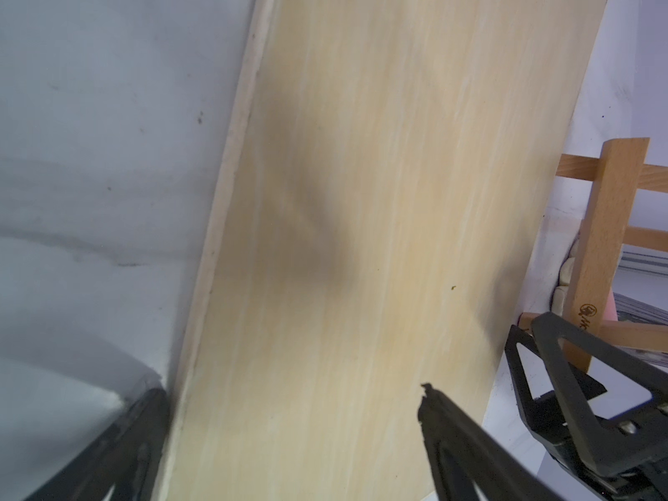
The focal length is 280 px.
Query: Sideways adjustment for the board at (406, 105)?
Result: right by 0.046 m
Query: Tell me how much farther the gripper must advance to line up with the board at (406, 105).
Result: 0.075 m
